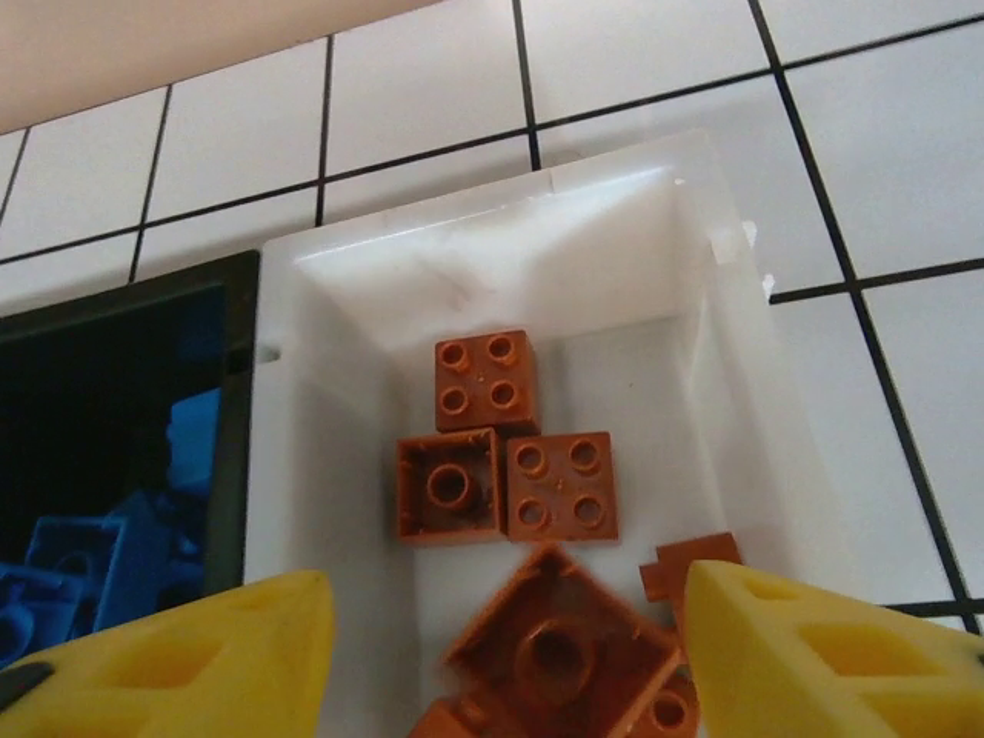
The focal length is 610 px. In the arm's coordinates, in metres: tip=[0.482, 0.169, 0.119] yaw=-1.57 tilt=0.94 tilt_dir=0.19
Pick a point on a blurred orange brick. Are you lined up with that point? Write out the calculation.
Blurred orange brick: pixel (561, 654)
Spot straight below the gripper: (580, 627)
Error right in the image ~ -0.006 m
Error up in the image ~ -0.006 m
Image right, in the arm's axes = (cos(yaw), sin(yaw)) = (cos(-1.57), sin(-1.57)) = (0.001, -1.000)
Image up, in the arm's axes = (-sin(yaw), cos(yaw)) = (1.000, 0.001)
Move = error right * image right + error up * image up = -0.006 * (0.001, -1.000) + (-0.006) * (1.000, 0.001) = (-0.006, 0.006) m
Goal = tip + move = (0.482, 0.169) + (-0.006, 0.006) = (0.476, 0.175) m
Length of the move = sqrt((-0.006)**2 + 0.006**2) = 0.008 m
Lined up (within 0.02 m)? 0.008 < 0.02, so yes
